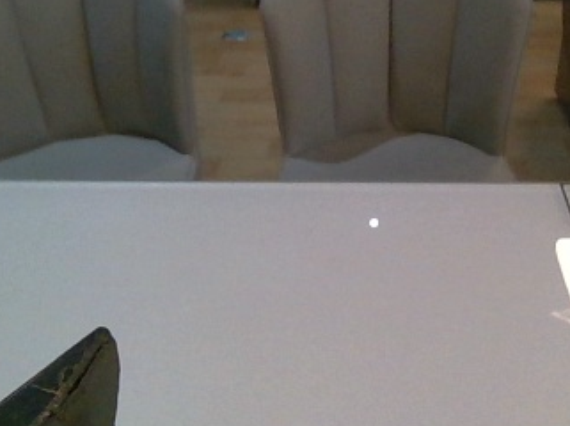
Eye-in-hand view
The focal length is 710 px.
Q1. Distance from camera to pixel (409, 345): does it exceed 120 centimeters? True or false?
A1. false

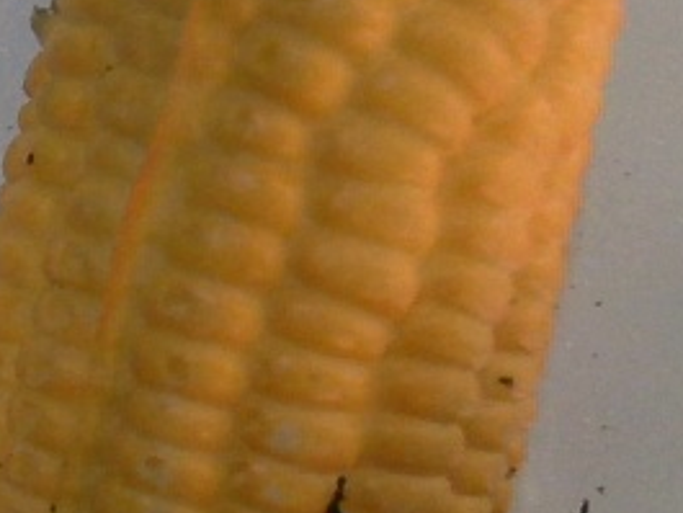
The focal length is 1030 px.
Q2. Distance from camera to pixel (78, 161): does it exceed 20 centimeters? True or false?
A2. false

